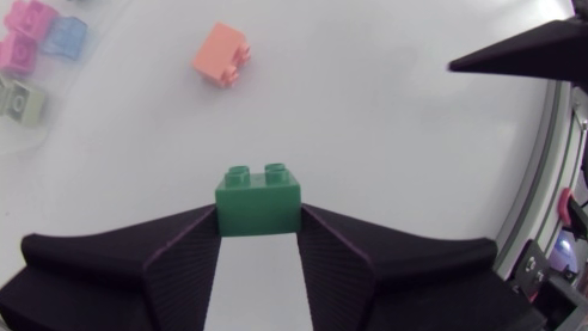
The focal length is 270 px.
[request] How much distance lies between the spot at pixel (x=454, y=218) and the green duplo brick at (x=259, y=198), point to point? In centimetres, please. Tell me briefly.
[reply] 18.2 cm or so.
[request] Quick sanity check: the green duplo brick at (x=259, y=198) more than 7 cm out from the camera?
[reply] yep
[request] Work out how far the spot at pixel (x=452, y=158) is from the spot at pixel (x=209, y=220). In centimetres, please. Tell me briefly.
[reply] Roughly 19.0 cm in a straight line.
[request] From the viewpoint of this shot, is the spot at pixel (x=46, y=132) under 8 cm away?
[reply] nope
[request] Depth to the spot at pixel (x=63, y=55), please. In centimetres, please. Tell me briefly.
[reply] Somewhere near 13.4 cm.
